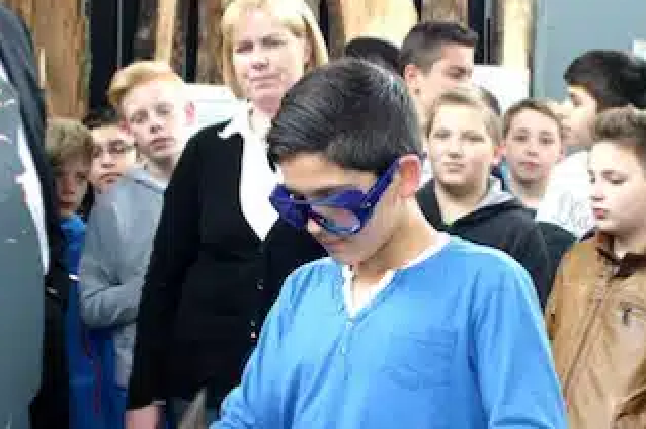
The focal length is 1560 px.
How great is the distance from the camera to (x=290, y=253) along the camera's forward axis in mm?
3479

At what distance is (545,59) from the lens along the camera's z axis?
7602 millimetres

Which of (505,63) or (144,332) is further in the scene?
(505,63)

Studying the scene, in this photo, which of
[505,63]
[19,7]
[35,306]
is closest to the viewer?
[35,306]

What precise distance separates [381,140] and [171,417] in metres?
1.69

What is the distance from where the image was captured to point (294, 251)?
137 inches

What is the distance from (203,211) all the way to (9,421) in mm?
687

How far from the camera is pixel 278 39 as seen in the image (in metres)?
3.74

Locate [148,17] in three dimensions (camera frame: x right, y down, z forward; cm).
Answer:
(-69, -78, 622)

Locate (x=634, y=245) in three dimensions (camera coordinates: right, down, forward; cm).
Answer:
(76, 8, 381)

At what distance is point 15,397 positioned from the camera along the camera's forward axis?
139 inches

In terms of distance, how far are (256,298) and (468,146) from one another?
849 millimetres

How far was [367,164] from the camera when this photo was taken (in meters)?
2.38

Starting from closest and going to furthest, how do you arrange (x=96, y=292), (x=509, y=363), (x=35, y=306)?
(x=509, y=363)
(x=35, y=306)
(x=96, y=292)

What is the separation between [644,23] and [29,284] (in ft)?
17.9

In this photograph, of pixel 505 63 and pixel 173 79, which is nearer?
pixel 173 79

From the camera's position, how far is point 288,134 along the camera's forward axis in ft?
7.89

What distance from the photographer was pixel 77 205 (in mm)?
5300

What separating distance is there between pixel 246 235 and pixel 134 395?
1.73ft

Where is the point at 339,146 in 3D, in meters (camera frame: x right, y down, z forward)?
(0.02, -0.10, 2.37)

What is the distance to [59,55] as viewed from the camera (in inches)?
235

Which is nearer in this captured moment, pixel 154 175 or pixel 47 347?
pixel 47 347

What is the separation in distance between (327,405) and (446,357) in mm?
203
